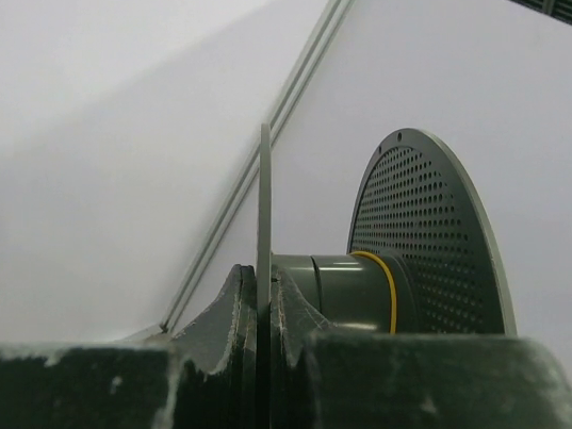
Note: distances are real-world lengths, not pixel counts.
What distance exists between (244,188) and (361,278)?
29.61 inches

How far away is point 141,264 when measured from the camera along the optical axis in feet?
2.672

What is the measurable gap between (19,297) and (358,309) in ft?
2.032

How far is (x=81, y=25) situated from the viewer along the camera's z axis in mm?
458

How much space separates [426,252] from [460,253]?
2.1 cm

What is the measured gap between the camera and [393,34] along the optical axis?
2.562 feet

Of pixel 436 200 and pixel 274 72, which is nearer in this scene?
pixel 436 200

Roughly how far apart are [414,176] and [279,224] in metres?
0.736

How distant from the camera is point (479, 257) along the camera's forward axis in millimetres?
122

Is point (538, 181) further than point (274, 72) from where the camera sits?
No

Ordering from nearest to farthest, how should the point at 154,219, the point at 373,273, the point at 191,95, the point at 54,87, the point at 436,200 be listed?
1. the point at 436,200
2. the point at 373,273
3. the point at 54,87
4. the point at 191,95
5. the point at 154,219

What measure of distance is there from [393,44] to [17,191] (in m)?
0.664

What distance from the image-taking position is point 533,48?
687 millimetres

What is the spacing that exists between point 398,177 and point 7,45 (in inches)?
16.80

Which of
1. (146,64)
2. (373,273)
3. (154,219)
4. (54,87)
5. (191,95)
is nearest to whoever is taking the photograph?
(373,273)

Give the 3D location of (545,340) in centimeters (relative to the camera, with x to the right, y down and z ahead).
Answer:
(42.4, 20.6, 68.9)

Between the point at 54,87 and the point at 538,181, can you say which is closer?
the point at 54,87

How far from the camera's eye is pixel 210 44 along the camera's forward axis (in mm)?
629

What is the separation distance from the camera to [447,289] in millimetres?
136

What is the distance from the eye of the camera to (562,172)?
0.675m

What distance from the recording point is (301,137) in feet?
2.852

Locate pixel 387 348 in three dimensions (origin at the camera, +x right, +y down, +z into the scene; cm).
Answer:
(0.8, 1.1, 3.4)

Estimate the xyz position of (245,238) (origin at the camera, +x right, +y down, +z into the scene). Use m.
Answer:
(-0.091, 0.055, 0.936)
